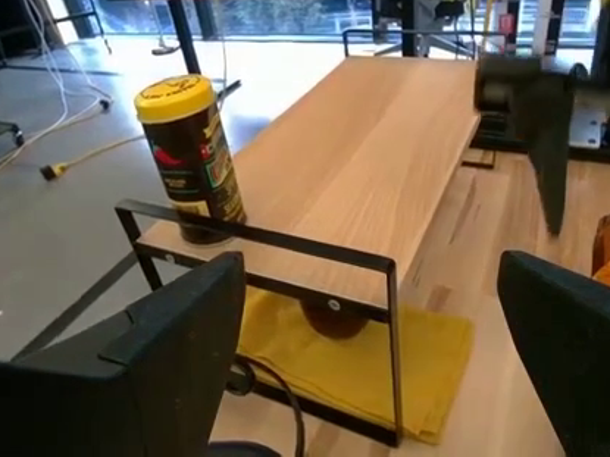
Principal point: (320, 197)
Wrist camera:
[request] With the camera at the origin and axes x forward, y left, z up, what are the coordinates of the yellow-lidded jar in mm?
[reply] (276, 84, 51)
